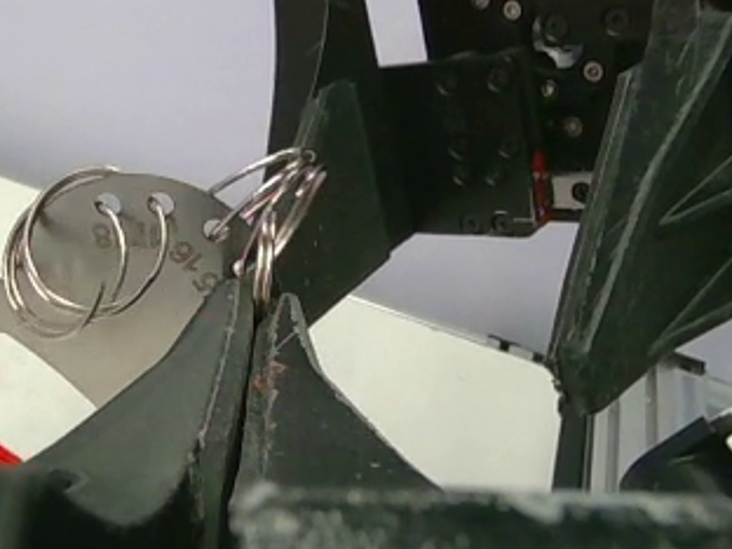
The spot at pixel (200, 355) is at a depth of 0.111 m.
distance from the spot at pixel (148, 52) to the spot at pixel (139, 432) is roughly 0.756 m
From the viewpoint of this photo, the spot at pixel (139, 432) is 0.087 m away.
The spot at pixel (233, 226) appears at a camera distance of 0.154 m.
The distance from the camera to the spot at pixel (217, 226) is 0.154 m.
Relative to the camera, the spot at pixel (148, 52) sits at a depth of 0.793 m.
